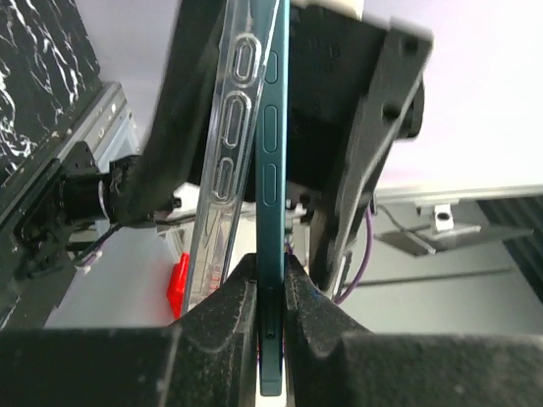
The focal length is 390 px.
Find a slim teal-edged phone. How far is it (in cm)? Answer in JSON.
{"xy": [270, 148], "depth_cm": 10.0}
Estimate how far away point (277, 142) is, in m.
0.10
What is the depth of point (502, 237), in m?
0.77
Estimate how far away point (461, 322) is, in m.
2.72
